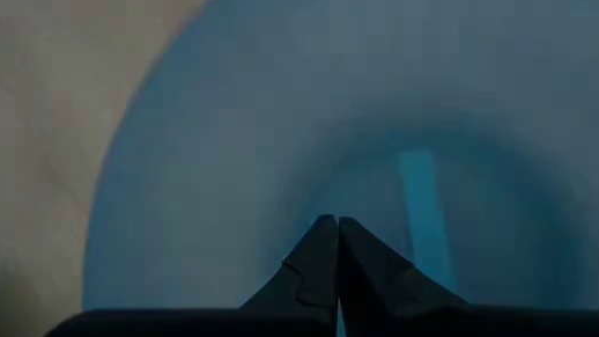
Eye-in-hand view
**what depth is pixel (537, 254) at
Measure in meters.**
Along the camera's viewing axis, pixel (537, 254) is 0.127 m out.

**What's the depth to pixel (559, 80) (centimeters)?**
The depth of pixel (559, 80) is 13.1 cm.

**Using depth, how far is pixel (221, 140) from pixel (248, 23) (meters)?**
The real-world distance between pixel (221, 140) and pixel (248, 23) is approximately 0.053 m.

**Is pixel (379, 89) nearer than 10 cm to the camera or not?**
No

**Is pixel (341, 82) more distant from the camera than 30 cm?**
No

